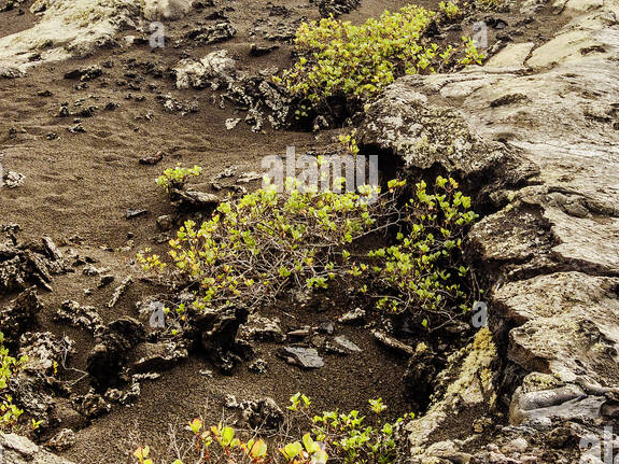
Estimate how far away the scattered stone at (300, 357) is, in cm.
498.8
